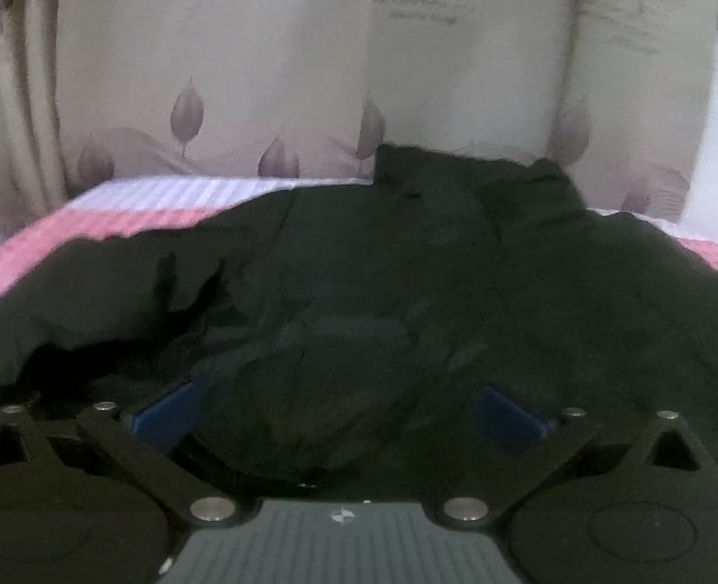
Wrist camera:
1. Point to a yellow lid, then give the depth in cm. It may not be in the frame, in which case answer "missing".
missing
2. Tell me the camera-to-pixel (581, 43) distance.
around 40.6 cm
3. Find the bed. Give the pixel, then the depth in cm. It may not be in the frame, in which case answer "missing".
(49, 234), 40.1 cm
